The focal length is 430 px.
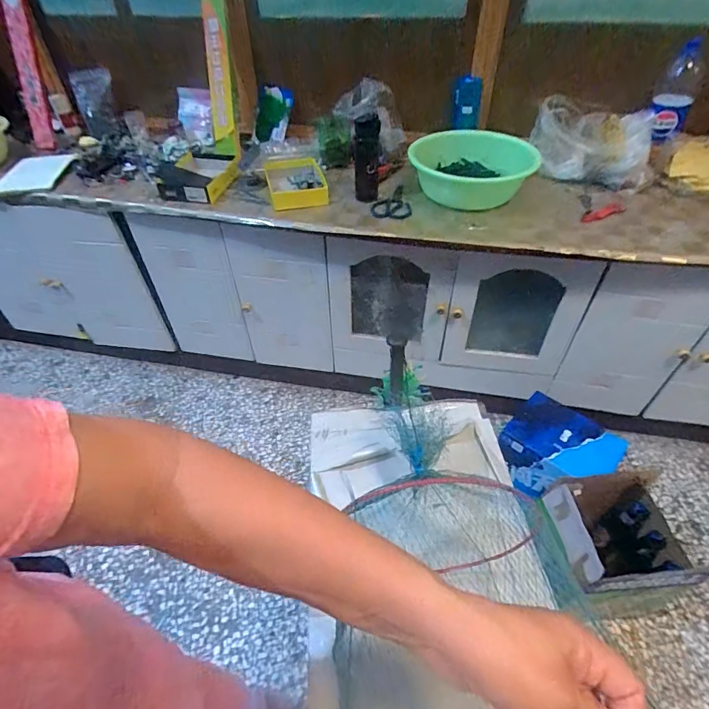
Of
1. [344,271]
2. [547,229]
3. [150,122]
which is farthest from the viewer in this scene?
[150,122]

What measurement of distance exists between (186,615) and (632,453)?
4.644ft

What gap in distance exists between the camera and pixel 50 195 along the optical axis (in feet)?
3.884

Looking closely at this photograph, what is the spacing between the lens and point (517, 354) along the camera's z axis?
4.269 ft

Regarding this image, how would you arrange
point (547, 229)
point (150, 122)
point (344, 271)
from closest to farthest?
point (547, 229) < point (344, 271) < point (150, 122)

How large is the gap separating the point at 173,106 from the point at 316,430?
1.296m

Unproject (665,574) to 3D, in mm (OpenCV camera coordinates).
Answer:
(619, 437, 845)

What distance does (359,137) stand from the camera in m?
1.111

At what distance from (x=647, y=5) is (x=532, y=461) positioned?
1223mm

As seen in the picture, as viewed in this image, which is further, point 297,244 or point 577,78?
point 577,78

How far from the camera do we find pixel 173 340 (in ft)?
5.045

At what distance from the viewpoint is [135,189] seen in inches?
45.07

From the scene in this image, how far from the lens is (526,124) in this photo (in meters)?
1.406

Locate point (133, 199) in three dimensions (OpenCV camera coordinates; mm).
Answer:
(-582, -410, 1121)

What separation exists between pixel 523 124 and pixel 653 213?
22.04 inches

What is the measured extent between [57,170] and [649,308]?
167.9 cm

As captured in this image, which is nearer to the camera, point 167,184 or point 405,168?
point 167,184

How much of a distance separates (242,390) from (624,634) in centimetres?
133.5

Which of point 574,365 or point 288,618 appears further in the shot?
point 574,365

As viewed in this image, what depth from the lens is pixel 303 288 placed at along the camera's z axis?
1.284 metres

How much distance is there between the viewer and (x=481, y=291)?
1.151 metres

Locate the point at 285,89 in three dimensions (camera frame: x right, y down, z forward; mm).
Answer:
(-205, -783, 1255)

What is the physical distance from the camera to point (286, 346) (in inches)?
58.57
